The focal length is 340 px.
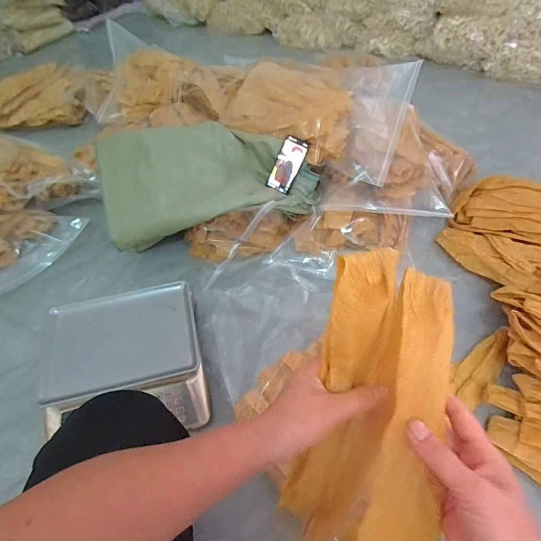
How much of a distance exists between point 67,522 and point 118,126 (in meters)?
1.322

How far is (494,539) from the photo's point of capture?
8.93 inches

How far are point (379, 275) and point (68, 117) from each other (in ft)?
5.406

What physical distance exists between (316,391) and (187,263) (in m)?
0.800

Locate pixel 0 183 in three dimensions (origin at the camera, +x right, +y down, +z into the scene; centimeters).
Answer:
(-80.2, -25.8, 101.8)

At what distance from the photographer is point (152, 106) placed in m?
1.298

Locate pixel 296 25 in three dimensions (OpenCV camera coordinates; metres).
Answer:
(0.141, -1.333, 1.863)

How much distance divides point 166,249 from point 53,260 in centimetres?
32.7

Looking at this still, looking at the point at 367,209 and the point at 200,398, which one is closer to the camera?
the point at 200,398

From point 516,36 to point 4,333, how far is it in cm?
231.0

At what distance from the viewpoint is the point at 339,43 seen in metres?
1.904

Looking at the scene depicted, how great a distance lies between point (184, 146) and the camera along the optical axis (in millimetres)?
968

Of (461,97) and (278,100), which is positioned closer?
(278,100)

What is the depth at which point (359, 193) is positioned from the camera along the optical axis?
1.022 metres

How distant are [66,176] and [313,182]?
793mm

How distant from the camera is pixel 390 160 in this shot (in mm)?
947

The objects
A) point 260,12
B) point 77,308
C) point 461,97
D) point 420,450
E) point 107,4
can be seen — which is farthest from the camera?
point 107,4

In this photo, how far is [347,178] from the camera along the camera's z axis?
1009 mm

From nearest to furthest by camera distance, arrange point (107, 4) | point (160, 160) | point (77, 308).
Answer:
point (77, 308) < point (160, 160) < point (107, 4)

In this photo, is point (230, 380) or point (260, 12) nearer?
point (230, 380)

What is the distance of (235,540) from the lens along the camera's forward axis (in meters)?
0.660

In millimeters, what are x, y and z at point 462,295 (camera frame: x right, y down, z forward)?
(547, 71, 975)

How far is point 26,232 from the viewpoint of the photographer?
1.060 metres
